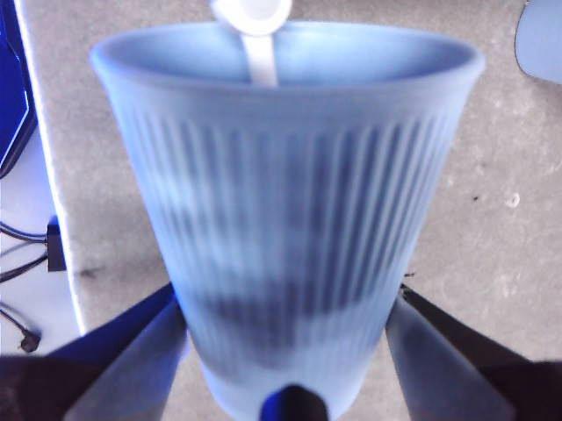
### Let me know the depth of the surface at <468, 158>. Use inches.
10

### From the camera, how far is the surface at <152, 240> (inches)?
7

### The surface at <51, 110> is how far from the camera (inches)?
6

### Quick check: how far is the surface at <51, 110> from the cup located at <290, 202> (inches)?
5

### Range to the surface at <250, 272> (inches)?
3

